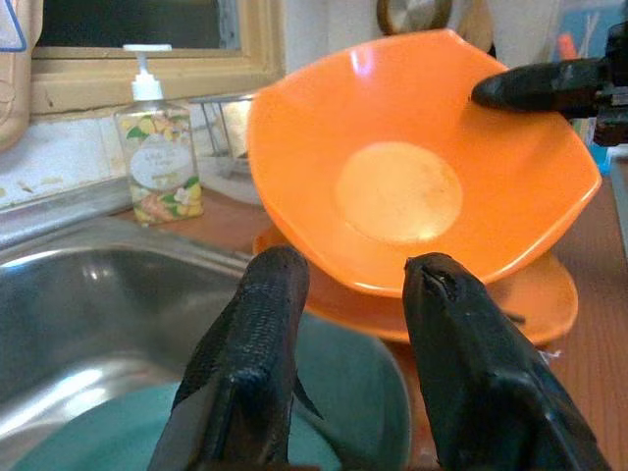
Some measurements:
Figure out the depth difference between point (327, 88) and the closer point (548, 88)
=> approximately 0.048 m
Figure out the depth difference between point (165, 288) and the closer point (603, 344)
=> approximately 0.135 m
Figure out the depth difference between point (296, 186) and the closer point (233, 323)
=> approximately 0.201 m
